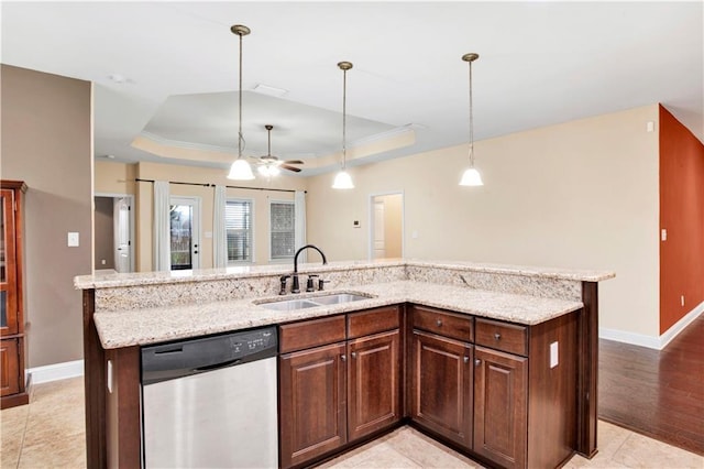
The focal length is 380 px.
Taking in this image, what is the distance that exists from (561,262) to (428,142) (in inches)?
96.3

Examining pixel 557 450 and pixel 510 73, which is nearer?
pixel 557 450

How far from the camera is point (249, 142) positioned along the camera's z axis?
691 centimetres

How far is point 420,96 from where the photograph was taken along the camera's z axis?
3.76m

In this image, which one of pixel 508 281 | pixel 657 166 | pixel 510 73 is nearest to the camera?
pixel 508 281

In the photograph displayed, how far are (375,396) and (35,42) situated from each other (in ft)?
11.0

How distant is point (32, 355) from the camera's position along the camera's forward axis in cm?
331

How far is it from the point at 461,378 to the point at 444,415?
0.29 metres

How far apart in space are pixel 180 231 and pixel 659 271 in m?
7.53

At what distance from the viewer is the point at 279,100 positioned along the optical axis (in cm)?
466

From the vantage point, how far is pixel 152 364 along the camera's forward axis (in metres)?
1.58

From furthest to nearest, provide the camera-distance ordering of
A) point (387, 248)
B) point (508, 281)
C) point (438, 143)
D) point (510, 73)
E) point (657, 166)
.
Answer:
point (387, 248) → point (438, 143) → point (657, 166) → point (510, 73) → point (508, 281)

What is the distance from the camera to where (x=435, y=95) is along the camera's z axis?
3.74 meters

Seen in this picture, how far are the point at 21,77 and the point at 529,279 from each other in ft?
14.3

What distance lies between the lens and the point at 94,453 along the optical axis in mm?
1995

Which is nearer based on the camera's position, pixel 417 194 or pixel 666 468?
pixel 666 468

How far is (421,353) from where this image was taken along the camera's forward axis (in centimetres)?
238

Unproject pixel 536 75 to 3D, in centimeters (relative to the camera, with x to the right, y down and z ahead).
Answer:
(156, -135, 325)

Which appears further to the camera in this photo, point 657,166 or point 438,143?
point 438,143

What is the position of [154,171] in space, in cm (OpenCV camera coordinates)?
(-373, -120, 725)

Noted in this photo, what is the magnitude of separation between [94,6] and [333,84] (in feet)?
5.93

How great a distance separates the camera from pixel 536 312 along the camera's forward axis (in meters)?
2.00

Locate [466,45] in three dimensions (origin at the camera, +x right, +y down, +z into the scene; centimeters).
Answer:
(82, -135, 274)
